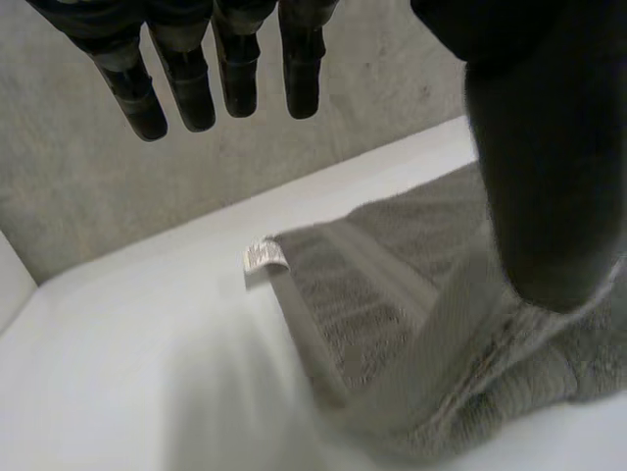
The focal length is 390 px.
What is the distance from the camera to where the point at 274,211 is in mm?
577

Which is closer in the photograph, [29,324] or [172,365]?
[172,365]

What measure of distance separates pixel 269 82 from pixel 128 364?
20.45 inches

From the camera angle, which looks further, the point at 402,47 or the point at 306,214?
the point at 402,47

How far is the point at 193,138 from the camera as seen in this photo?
2.120 ft

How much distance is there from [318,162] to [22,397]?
1.844ft

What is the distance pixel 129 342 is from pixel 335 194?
32.8 cm

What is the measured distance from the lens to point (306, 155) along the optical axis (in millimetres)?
724

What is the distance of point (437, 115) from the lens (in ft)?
2.618

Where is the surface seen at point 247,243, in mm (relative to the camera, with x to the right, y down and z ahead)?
(-84, 6, 481)

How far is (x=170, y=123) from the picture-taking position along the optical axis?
62.8 cm

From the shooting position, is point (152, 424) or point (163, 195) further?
point (163, 195)

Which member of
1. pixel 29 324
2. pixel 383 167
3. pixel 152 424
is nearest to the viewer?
pixel 152 424

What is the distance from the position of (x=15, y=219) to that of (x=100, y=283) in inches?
8.30

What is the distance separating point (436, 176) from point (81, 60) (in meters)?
0.538

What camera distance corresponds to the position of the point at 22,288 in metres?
0.561

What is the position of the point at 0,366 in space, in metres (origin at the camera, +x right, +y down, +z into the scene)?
(-0.318, 0.130, 0.387)

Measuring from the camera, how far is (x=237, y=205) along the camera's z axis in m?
0.681

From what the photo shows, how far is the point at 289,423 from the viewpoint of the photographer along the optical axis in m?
0.206

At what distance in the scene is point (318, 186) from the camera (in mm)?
626

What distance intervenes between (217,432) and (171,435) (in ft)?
0.103

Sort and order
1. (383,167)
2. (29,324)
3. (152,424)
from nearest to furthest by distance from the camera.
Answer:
(152,424) < (29,324) < (383,167)

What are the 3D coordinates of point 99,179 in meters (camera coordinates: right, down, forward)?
(-0.346, -0.096, 0.615)
